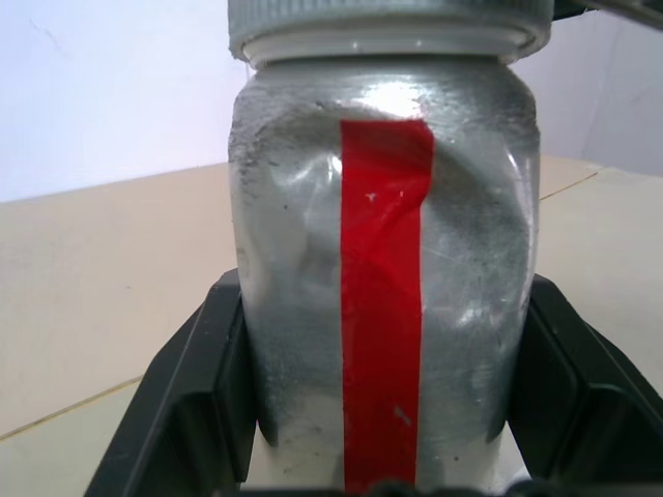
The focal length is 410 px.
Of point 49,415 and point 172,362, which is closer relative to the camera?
point 172,362

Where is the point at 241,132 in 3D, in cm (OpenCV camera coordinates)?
(-1.3, -1.8, 6.1)

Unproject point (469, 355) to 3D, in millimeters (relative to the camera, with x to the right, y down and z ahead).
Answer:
(21, 16, 62)

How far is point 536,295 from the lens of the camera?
0.230 feet

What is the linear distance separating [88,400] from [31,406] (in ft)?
0.095

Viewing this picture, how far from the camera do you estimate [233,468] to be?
6.3 centimetres

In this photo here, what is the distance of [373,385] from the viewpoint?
6.1 centimetres

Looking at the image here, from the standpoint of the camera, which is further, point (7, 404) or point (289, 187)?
point (7, 404)

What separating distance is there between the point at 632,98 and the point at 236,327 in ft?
3.480

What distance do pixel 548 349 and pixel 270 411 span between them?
46 millimetres

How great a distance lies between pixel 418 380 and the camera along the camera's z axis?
61mm

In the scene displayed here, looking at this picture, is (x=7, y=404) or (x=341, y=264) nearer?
(x=341, y=264)

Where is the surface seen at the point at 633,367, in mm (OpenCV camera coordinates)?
(45, 18, 60)

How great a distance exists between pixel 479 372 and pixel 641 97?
40.86 inches

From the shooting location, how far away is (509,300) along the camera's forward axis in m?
0.062

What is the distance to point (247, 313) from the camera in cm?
6.8

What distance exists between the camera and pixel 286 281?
6.1 centimetres

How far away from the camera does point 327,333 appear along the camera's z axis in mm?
60

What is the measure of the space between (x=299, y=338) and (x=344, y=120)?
1.28 inches

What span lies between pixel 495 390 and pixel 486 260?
2.3cm

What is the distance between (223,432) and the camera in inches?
2.35
